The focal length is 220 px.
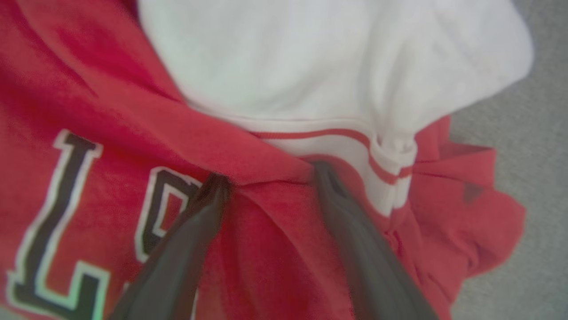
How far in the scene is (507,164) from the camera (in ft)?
0.33

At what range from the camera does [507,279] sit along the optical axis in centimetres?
11.1

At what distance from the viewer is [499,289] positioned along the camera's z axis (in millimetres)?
112
